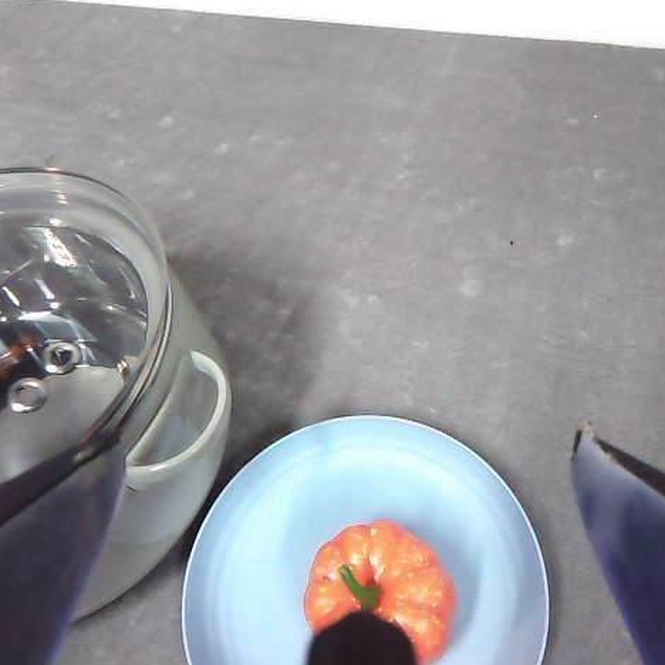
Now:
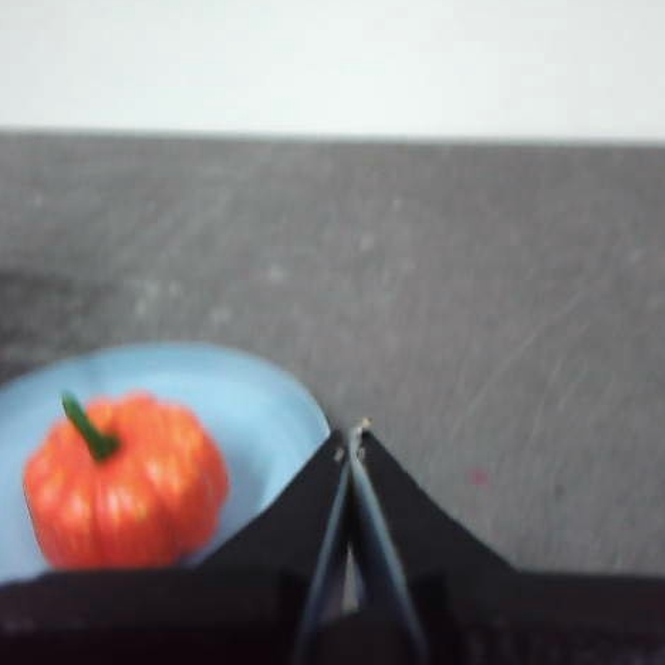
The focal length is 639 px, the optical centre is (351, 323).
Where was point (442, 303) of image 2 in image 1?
[646, 352]
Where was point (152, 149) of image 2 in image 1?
[323, 58]
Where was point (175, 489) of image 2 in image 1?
[427, 643]
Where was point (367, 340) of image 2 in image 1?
[566, 399]
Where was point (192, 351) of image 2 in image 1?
[407, 424]
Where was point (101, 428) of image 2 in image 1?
[362, 572]
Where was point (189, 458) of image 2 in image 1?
[434, 611]
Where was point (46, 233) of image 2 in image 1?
[239, 203]
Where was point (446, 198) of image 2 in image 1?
[658, 169]
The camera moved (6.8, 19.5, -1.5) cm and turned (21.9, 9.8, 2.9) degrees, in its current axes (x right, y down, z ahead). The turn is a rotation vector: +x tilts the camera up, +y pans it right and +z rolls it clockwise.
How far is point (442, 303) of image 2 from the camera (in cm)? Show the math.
In image 1: (646, 352)
Lens distortion: small
With the camera's turn undone = (646, 352) rotated by (-21.9, -9.8, -2.9) degrees = (548, 591)
Shift in y = 591 − 303 = 288 px
Pixels from centre = 591 − 323 = 268 px
Depth = (focal length × move down − pixels from centre × move ahead) ÷ shift = (639 × 19.5 − 268 × (-1.5)) ÷ 288 = (12460.5 − (-402)) ÷ 288 = 12862.5 ÷ 288 = 44.7 cm
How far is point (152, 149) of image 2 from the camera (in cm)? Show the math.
In image 1: (323, 58)
Lens distortion: small
With the camera's turn undone = (323, 58) rotated by (-21.9, -9.8, -2.9) degrees = (210, 318)
Shift in y = 318 − 149 = 169 px
Pixels from centre = 318 − 323 = -5 px
Depth = (focal length × move down − pixels from centre × move ahead) ÷ shift = (639 × 19.5 − (-5) × (-1.5)) ÷ 169 = (12460.5 − 7.5) ÷ 169 = 12453 ÷ 169 = 73.7 cm
